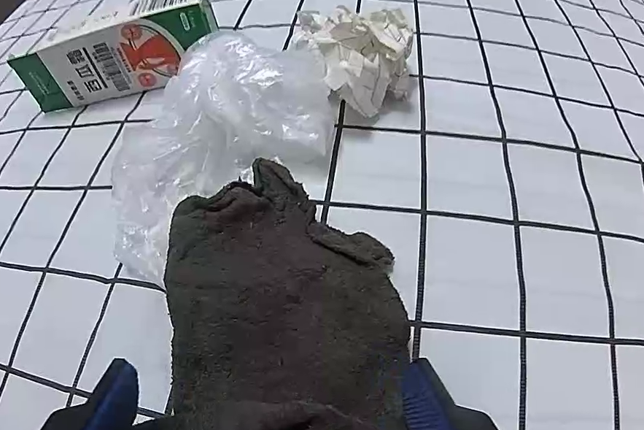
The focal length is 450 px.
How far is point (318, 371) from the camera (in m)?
0.12
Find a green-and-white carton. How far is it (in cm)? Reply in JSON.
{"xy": [122, 57], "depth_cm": 21.9}
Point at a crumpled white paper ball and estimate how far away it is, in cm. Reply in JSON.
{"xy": [363, 57], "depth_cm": 17.6}
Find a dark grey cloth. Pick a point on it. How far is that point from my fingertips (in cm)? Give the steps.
Where the fingertips would meet: at (273, 385), depth ≈ 12.9 cm
Dark grey cloth: at (283, 342), depth ≈ 13.0 cm
Ahead = object depth − fingertip depth = 13.0 − 12.9 = 0.1 cm
Right of the fingertips ≈ 0.3 cm
Down from the fingertips ≈ -1.3 cm
Total distance = √(ahead² + right² + down²) = √(0.1² + 0.3² + (-1.3)²) = 1.3 cm
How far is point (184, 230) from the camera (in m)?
0.15
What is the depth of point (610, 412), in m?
0.12
